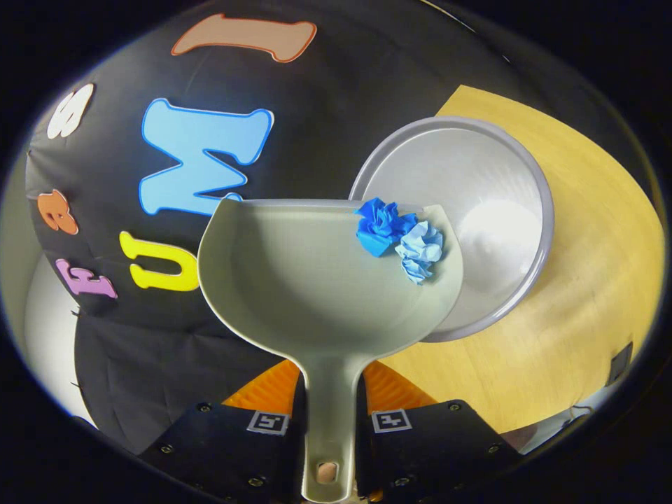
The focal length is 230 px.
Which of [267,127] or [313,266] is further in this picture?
[267,127]

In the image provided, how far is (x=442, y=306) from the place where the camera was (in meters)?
0.135

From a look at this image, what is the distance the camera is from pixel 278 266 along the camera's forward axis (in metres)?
0.175

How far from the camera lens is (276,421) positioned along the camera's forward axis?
0.198ft

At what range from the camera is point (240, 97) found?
336 millimetres

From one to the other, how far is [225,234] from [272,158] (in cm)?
38.2

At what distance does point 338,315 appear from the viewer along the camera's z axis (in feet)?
0.524

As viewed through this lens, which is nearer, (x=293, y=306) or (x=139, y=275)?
(x=293, y=306)

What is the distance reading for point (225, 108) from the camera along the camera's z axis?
1.118ft

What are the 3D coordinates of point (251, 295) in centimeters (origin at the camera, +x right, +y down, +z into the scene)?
(-6.5, 3.7, 16.1)

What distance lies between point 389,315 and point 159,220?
0.616 metres

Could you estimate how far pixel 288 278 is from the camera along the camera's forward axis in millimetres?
171

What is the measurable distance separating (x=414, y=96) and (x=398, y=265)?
564mm

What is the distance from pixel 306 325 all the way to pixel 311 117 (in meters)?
0.496

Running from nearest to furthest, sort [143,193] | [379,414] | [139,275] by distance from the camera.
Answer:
[379,414], [143,193], [139,275]

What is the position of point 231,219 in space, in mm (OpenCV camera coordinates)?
(-92, -33, 181)

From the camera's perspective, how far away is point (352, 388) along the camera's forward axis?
3.85 inches
